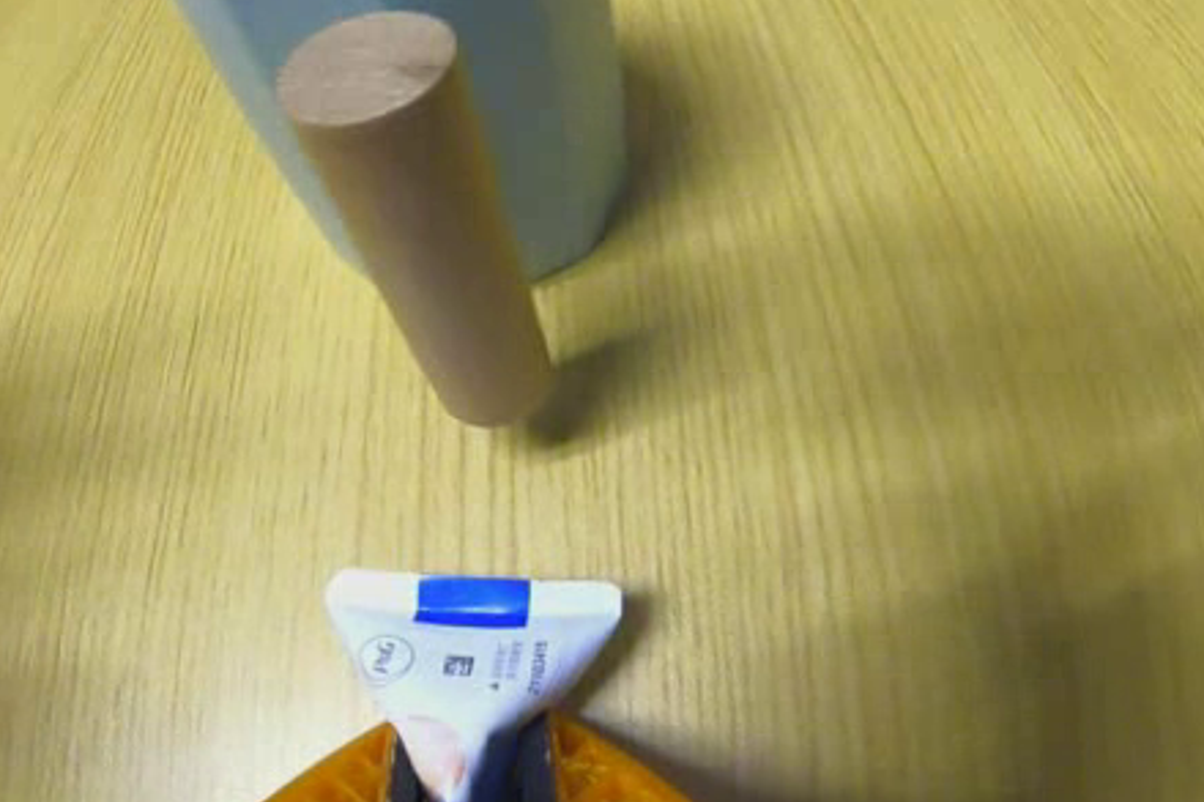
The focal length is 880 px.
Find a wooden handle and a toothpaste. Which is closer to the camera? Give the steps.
Wooden handle: at (370, 80), depth ≈ 8.8 cm
Toothpaste: at (480, 647), depth ≈ 13.8 cm
Compare the depths: 8.8 < 13.8
Answer: wooden handle
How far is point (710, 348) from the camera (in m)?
0.169
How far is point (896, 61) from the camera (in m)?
0.198
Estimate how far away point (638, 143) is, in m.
0.200
